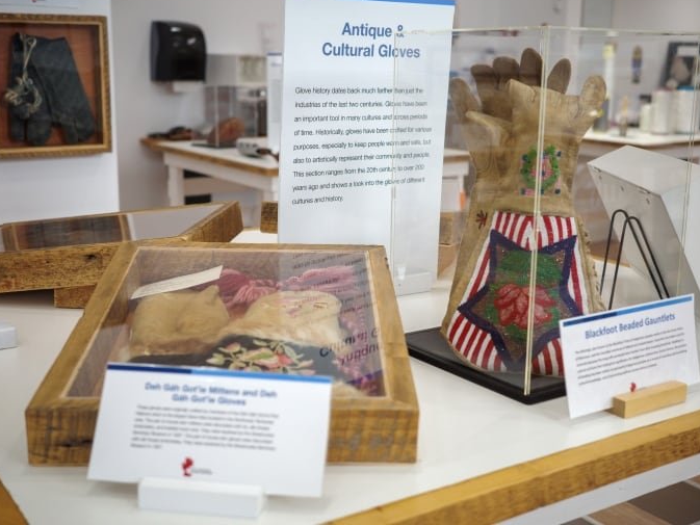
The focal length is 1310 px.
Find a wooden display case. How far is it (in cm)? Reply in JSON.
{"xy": [251, 337], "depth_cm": 145.1}
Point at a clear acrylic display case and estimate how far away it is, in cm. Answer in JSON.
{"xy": [550, 188], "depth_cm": 154.3}
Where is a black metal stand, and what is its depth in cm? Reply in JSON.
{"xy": [641, 250], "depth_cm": 169.3}
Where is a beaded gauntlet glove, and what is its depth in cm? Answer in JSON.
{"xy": [510, 215], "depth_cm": 157.3}
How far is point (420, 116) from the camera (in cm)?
182.7
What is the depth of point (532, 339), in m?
1.550
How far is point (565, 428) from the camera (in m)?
1.485
